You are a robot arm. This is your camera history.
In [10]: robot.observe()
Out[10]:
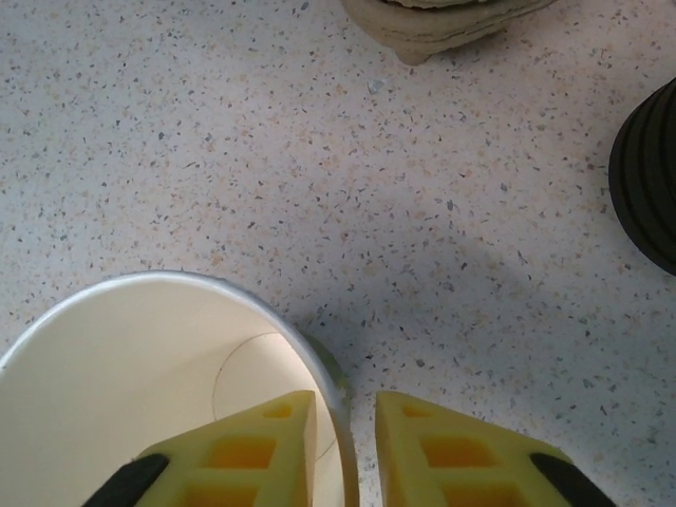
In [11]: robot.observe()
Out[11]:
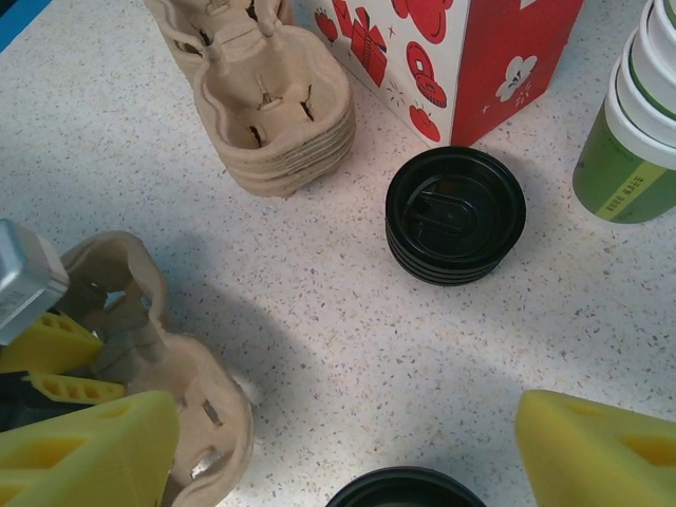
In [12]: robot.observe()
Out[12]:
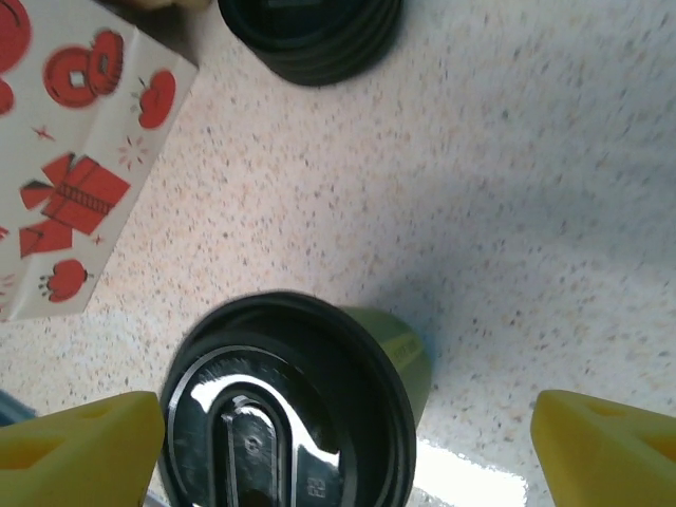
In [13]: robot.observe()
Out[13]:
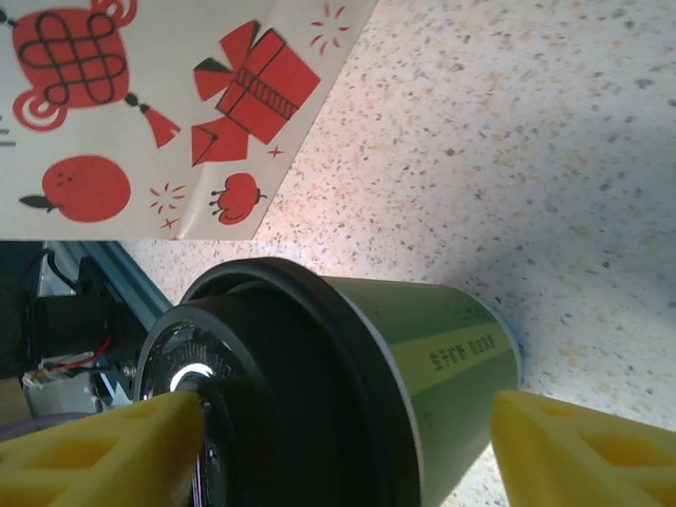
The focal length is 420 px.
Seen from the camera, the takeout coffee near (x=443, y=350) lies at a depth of 0.105 metres.
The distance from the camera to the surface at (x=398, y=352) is 0.088 metres.
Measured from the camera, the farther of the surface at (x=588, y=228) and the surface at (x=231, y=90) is the surface at (x=231, y=90).
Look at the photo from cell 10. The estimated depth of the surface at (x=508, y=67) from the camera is 0.204 metres.
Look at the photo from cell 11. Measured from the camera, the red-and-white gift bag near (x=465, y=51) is 0.242 metres away.
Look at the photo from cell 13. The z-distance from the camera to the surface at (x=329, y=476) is 0.073 metres.
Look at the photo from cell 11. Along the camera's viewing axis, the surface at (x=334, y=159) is 0.308 metres out.
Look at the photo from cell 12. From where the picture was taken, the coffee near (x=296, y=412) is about 0.113 metres away.
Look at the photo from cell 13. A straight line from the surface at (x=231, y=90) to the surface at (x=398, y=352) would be 0.161 metres long.
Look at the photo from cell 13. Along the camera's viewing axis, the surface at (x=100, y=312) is 0.416 metres out.
